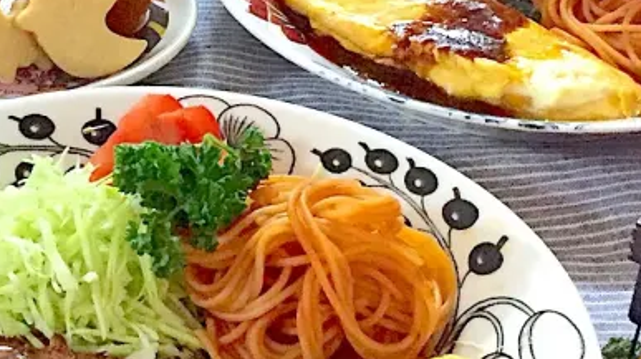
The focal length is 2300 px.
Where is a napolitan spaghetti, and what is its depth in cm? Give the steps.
Position in the image: (318, 285)
Edge pixels: (192, 298), (451, 268)
Apparent size = √((451 - 192)² + (298 - 268)²) = 261 px
Real size ≈ 8.3 cm
Depth = focal length × real size / apparent size = 2300 × 8.3 / 261 = 73.1 cm
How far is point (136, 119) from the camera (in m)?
0.78
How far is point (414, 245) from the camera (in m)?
0.74
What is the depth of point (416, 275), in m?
0.73
